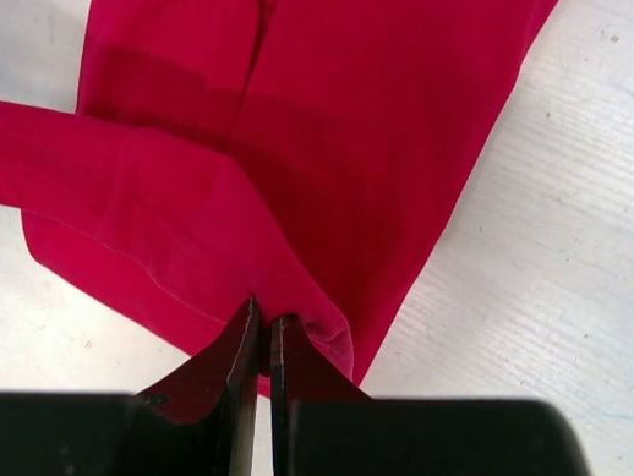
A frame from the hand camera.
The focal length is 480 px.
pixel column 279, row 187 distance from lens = 234 millimeters
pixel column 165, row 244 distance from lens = 170 millimeters
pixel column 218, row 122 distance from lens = 239 millimeters
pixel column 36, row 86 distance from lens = 279 millimeters
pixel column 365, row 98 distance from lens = 218 millimeters
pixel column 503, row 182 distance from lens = 217 millimeters
